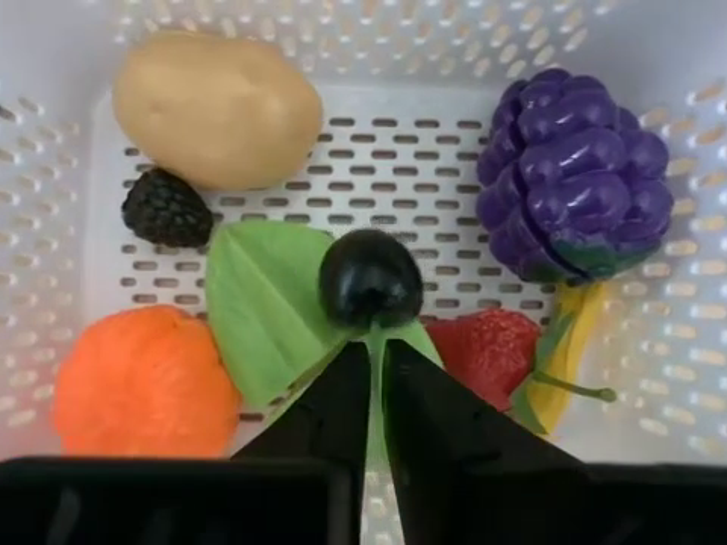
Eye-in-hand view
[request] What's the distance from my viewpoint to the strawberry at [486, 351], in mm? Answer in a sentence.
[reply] The strawberry at [486, 351] is at a depth of 141 millimeters.
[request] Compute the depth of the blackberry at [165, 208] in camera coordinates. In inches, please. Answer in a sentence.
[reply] From where the picture was taken, the blackberry at [165, 208] is about 5.5 inches away.
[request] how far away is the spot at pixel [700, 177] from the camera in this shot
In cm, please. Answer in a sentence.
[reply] The distance between the lens and the spot at pixel [700, 177] is 13.0 centimeters.
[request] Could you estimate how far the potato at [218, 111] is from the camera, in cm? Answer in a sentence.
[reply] The camera is separated from the potato at [218, 111] by 12.3 centimeters.
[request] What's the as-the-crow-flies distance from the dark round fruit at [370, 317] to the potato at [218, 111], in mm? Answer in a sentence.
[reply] The actual distance between the dark round fruit at [370, 317] and the potato at [218, 111] is close to 66 millimeters.
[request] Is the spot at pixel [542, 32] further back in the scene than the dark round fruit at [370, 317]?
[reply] yes
